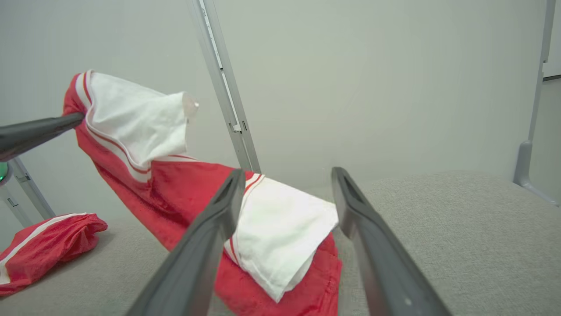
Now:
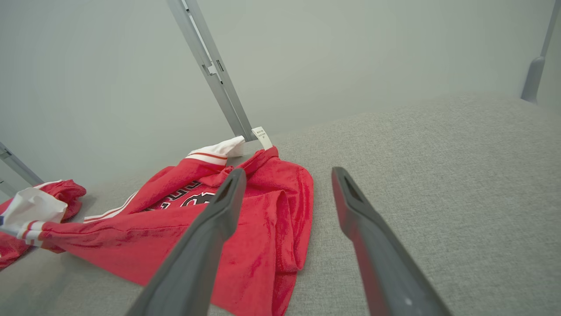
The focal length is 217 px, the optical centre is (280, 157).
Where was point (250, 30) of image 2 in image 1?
[274, 100]
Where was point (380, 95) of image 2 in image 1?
[384, 164]
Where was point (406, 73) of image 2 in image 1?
[408, 147]
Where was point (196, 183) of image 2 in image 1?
hidden
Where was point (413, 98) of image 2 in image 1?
[415, 169]
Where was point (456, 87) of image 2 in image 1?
[453, 163]
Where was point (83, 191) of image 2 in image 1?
[105, 226]
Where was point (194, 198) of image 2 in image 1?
hidden
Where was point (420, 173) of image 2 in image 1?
[423, 242]
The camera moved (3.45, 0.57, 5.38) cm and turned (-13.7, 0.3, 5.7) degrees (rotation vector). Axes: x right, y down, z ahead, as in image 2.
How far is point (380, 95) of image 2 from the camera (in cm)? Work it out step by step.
Match in image 1: (384, 164)
Lens distortion: small
Corrected for the turn = (384, 164) rotated by (13.7, -0.3, -5.7) degrees = (383, 101)
Parallax in y = 101 - 95 = 6 px, too small to triangulate
Depth ≈ 70.7 cm
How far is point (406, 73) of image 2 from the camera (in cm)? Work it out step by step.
Match in image 1: (408, 147)
Lens distortion: small
Corrected for the turn = (408, 147) rotated by (13.7, -0.3, -5.7) degrees = (408, 80)
Parallax in y = 80 - 73 = 7 px, too small to triangulate
Depth ≈ 66.2 cm
